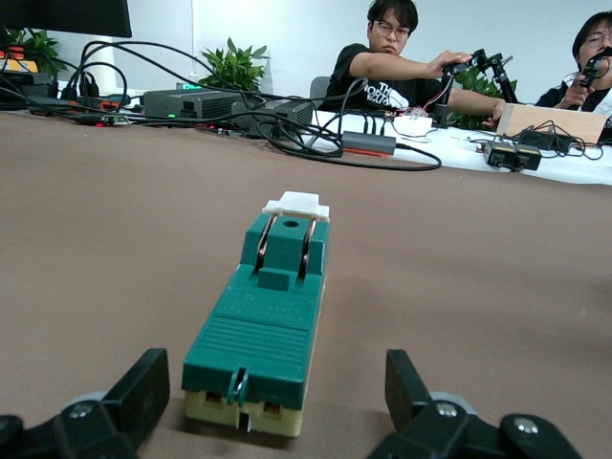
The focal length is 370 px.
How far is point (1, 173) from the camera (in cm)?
37.0
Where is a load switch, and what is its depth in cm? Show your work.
Pixel: (268, 326)
Edge pixels: (217, 302), (319, 319)
Size in the image = √((319 - 217)² + (319 - 302)²) = 103 px
Physical size ≈ 4.5 cm
Distance from the camera = focal length × physical size / size in the image = 370 × 4.5 / 103 = 16.2 cm
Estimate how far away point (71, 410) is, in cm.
10.3
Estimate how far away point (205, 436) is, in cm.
13.6
